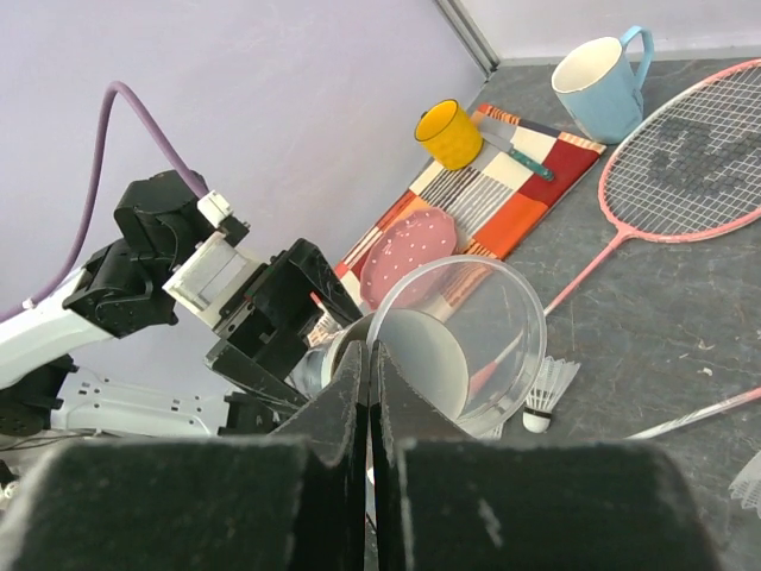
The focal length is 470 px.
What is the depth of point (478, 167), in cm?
76.6
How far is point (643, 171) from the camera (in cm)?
53.9
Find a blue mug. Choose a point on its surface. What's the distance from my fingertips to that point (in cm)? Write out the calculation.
Where the fingertips would meet: pixel (372, 351), depth ≈ 14.9 cm
Blue mug: pixel (596, 83), depth ≈ 51.7 cm
Forward = object depth - fingertip depth = 51.7 - 14.9 = 36.8 cm
Right of the fingertips ≈ 24.7 cm
Down from the fingertips ≈ -24.8 cm
Total distance = sqrt(forward^2 + right^2 + down^2) = sqrt(36.8^2 + 24.7^2 + (-24.8)^2) = 50.8 cm
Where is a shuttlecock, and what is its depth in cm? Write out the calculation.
Position in the image: (555, 375)
Edges: (528, 430), (563, 359)
Apparent size = sqrt((563 - 528)^2 + (430 - 359)^2) = 79 px
Actual size ≈ 8.0 cm
Distance = focal length * actual size / apparent size = 470 * 8.0 / 79 = 47.6 cm
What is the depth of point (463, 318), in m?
0.18
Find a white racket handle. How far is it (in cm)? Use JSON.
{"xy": [752, 395], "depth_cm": 36.2}
